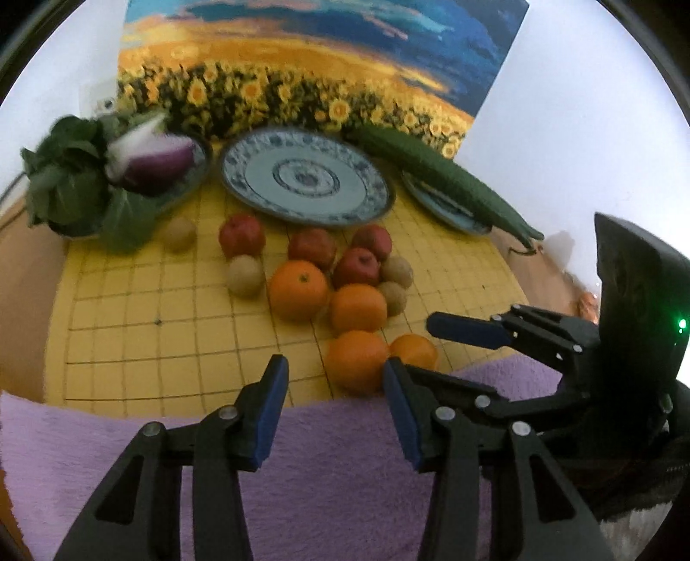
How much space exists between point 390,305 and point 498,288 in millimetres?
173

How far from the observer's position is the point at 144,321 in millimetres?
129

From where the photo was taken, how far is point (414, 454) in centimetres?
6.6

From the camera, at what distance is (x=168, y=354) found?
125mm

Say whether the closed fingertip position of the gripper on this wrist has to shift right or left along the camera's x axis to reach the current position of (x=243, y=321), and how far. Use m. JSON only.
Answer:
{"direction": "left", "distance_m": 0.053}

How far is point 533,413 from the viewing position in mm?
79

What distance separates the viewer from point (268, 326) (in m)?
0.155

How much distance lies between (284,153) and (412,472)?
30.5cm

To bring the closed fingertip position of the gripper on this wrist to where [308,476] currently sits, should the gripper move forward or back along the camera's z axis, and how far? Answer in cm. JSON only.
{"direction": "back", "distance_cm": 2.2}

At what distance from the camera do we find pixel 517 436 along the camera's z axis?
57mm

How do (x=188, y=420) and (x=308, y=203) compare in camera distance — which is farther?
(x=308, y=203)

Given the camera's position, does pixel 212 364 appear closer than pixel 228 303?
Yes

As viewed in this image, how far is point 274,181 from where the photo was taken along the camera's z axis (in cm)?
22.5

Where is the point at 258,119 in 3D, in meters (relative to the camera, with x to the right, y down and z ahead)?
(-0.088, -0.207, 0.256)

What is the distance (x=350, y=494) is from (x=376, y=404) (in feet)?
0.178

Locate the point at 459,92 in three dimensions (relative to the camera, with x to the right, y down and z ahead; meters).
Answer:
(0.183, -0.293, 0.267)

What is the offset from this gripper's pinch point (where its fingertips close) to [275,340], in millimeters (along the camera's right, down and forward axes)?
(-33, -8, 21)

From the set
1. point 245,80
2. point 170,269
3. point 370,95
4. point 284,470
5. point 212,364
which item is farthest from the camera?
point 370,95

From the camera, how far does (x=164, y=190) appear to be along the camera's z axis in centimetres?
16.7

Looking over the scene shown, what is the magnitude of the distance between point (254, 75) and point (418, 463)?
0.343 metres

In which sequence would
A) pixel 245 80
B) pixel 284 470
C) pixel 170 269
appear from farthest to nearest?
pixel 245 80
pixel 170 269
pixel 284 470

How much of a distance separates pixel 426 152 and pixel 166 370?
335mm

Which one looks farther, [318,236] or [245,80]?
[245,80]

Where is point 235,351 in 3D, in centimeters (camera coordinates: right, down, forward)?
(-5.5, 3.2, 14.0)

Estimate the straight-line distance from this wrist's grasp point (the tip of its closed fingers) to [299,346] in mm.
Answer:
31

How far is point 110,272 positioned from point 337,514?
0.670 ft

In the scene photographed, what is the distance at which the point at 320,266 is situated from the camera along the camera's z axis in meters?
0.168
